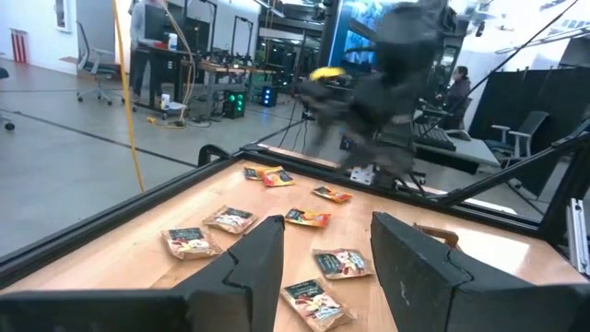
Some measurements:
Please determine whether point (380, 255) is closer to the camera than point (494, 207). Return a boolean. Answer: true
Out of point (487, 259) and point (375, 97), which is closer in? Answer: point (375, 97)
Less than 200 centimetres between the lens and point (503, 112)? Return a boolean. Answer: false
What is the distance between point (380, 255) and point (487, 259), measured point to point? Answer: 53.6 centimetres
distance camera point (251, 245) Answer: 7.8 centimetres
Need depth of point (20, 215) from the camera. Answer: 171.0 centimetres
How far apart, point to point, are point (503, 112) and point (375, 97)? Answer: 478.2 centimetres
